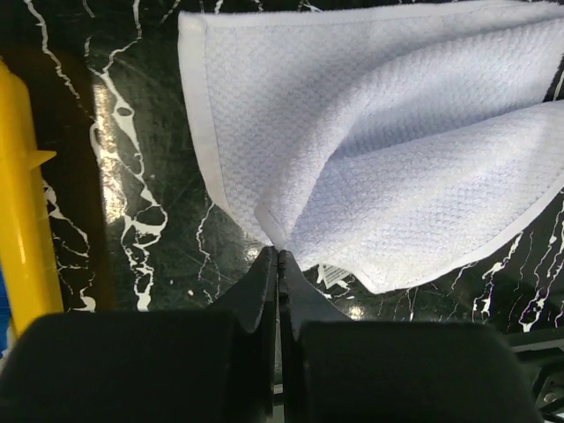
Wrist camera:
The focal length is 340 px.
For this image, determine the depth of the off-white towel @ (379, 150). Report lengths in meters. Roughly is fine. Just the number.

0.19

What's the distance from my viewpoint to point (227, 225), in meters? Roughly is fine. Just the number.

0.22

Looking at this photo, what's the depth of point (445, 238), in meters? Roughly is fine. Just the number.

0.21

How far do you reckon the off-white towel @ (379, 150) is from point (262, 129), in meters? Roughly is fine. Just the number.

0.07

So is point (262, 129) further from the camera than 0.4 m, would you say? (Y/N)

N

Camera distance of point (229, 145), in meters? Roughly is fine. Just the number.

0.20

